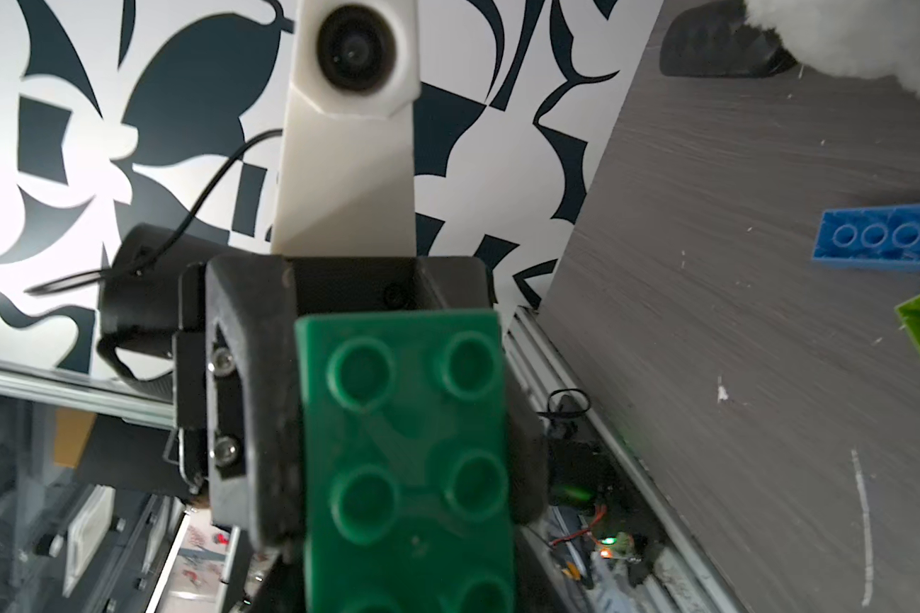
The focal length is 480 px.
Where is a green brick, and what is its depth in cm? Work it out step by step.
Position in the image: (409, 562)
Edges: (306, 509), (507, 503)
Span in the image = √((507 − 306)² + (509 − 503)²) = 201 px
Actual span ≈ 2.8 cm
Distance = focal length × actual span ÷ span in the image = 480 × 2.8 ÷ 201 = 6.7 cm
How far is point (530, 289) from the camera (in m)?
0.752
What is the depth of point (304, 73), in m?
0.126
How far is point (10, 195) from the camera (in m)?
0.654
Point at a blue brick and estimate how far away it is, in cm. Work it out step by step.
Position in the image: (867, 237)
Edges: (887, 270), (890, 207)
Span in the image = √((890 − 887)² + (270 − 207)²) = 63 px
Actual span ≈ 3.5 cm
Distance = focal length × actual span ÷ span in the image = 480 × 3.5 ÷ 63 = 26.7 cm
